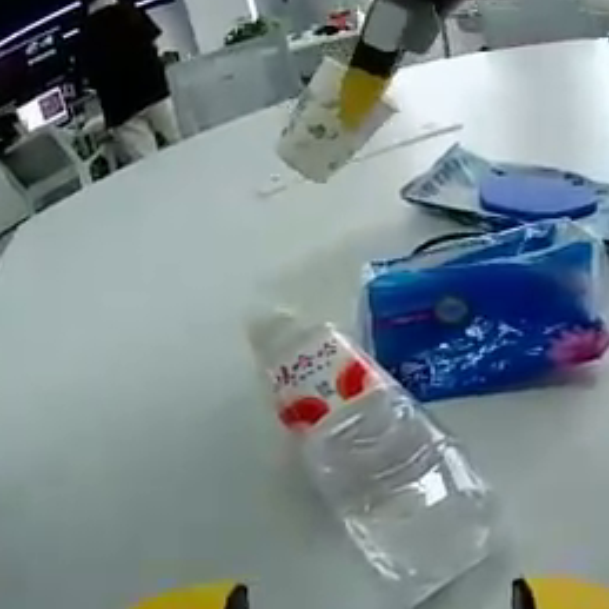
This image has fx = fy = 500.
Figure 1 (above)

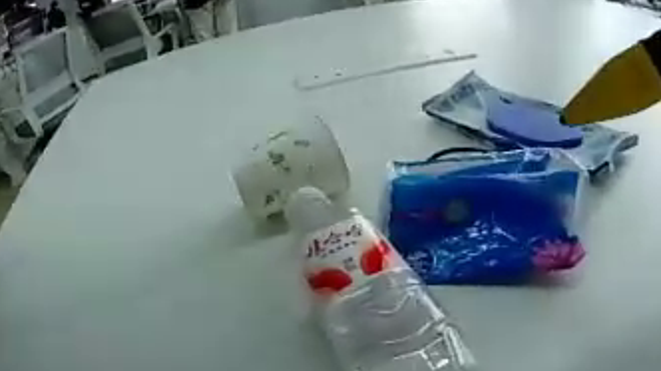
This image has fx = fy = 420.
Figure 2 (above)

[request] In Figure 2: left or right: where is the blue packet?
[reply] Right
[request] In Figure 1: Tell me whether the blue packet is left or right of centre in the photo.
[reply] Right
